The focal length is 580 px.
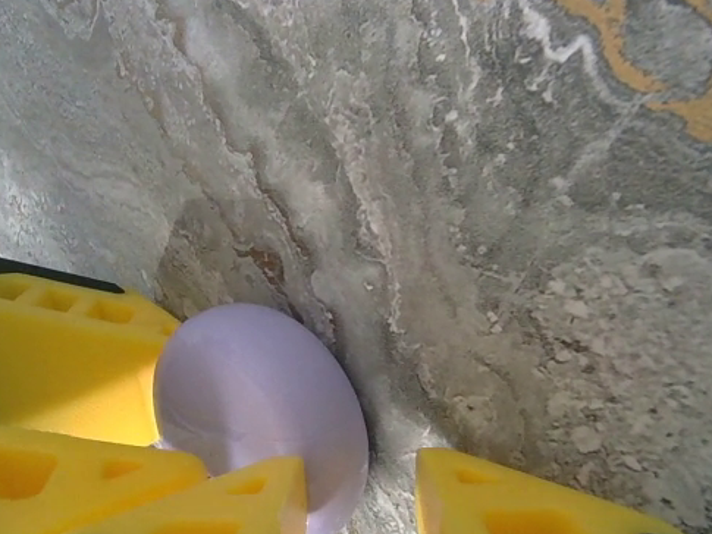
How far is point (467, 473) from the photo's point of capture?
0.081m

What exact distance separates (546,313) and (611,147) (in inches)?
0.94

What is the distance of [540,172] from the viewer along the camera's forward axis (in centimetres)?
7.6

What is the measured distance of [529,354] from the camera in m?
0.083

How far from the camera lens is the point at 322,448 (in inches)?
3.77

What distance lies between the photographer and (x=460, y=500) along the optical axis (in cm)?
7.2

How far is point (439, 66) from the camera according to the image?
0.267 feet

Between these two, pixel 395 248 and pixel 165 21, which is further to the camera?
pixel 165 21

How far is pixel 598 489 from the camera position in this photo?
0.081 m

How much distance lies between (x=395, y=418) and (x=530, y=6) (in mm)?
69

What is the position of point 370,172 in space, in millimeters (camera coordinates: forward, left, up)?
(94, -2, 15)

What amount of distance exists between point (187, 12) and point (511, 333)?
8.9cm

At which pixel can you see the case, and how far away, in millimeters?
(262, 407), 96 millimeters

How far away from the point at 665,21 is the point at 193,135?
9.2 cm

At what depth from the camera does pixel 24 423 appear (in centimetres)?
12.5

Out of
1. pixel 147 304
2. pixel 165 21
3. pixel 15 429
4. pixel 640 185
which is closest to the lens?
pixel 640 185

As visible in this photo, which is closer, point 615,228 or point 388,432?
point 615,228

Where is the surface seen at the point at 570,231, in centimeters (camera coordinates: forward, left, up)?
(7.5, -2.8, 0.5)
